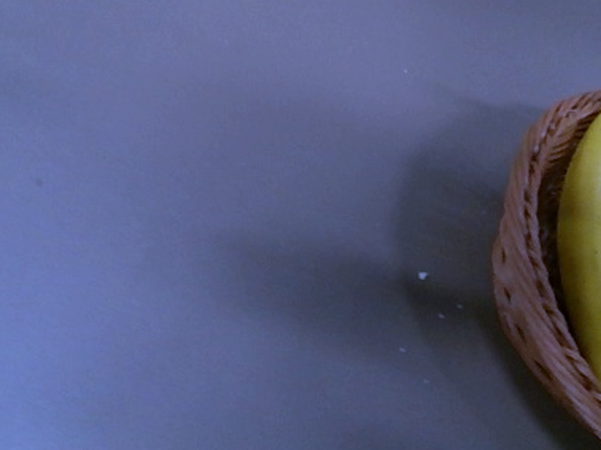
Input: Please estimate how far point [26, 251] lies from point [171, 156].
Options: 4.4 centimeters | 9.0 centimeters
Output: 9.0 centimeters
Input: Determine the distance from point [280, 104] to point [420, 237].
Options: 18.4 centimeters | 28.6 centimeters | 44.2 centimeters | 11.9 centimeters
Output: 11.9 centimeters
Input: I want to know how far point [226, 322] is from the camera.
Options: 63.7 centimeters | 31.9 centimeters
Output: 31.9 centimeters
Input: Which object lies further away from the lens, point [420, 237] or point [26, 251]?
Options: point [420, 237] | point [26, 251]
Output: point [420, 237]
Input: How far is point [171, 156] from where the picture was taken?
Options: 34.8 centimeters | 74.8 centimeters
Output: 34.8 centimeters
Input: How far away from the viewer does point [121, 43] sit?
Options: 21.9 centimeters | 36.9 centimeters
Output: 36.9 centimeters
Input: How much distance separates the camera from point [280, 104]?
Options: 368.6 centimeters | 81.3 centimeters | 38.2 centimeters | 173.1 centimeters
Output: 38.2 centimeters
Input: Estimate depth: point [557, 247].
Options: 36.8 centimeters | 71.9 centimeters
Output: 36.8 centimeters
